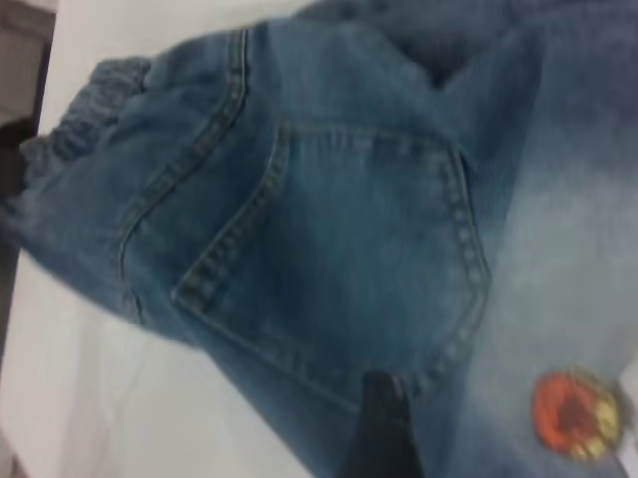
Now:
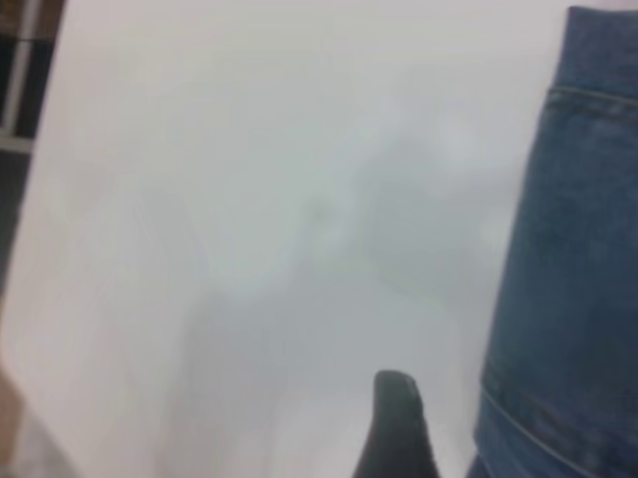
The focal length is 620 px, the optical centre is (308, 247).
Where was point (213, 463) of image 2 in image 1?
out of view
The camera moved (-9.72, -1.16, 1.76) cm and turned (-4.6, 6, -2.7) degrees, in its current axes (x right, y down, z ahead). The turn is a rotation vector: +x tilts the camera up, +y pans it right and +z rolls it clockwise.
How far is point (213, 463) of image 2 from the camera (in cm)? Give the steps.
Match in image 1: out of view, so can't triangulate
Estimated depth ≈ 40.2 cm
